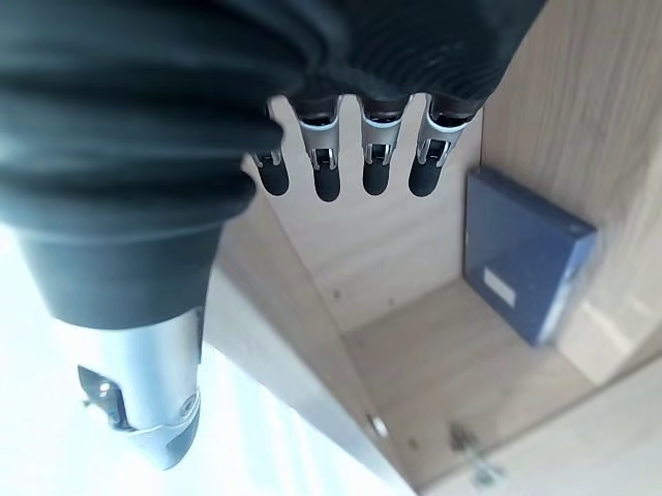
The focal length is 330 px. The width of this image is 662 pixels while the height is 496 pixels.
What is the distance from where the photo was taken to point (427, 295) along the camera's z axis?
2.288ft

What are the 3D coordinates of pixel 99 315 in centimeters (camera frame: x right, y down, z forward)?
(-4.6, 1.1, 7.0)

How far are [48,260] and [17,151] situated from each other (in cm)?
2.0

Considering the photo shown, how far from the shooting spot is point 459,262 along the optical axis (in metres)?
0.67

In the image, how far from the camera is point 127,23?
0.04 m

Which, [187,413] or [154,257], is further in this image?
[187,413]

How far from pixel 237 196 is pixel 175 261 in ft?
0.06

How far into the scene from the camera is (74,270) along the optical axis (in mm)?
63

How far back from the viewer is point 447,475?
0.53 meters

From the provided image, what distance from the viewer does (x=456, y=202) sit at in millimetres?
547

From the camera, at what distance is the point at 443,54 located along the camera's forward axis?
6.8 centimetres

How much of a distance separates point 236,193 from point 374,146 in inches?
3.87

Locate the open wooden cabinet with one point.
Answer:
(414, 342)

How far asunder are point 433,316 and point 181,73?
66.9 centimetres

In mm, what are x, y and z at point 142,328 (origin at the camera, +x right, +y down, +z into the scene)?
(-39, 15, 74)

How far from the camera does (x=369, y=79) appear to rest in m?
0.07

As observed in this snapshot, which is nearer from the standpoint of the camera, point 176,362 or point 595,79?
point 176,362
